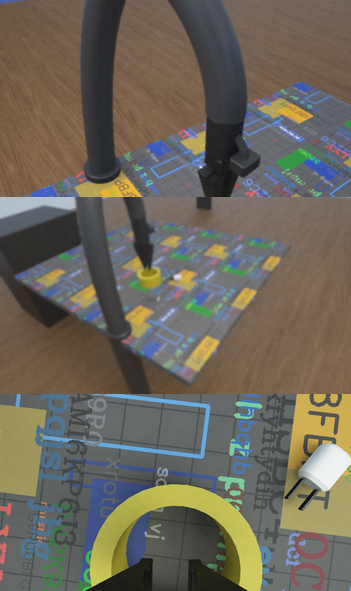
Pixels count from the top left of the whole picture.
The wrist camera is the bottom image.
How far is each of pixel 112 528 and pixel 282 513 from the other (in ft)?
0.42

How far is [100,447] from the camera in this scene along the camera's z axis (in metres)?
0.21

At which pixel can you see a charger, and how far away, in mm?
(321, 470), 190 mm

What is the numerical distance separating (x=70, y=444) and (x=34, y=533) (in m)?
0.07

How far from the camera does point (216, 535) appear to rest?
8.30 inches

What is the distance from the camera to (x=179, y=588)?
211 mm

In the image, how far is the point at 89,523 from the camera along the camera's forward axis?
0.21 metres

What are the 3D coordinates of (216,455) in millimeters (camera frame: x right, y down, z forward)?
(31, -28, 210)

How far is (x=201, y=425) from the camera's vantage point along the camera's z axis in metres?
0.21

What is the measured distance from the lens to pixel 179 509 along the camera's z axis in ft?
0.69

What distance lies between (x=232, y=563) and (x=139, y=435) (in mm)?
115

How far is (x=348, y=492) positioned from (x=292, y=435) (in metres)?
0.06

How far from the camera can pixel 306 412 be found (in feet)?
0.69

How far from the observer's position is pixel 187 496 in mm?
163

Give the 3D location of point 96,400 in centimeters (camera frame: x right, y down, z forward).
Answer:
(-6.0, -7.1, 21.1)
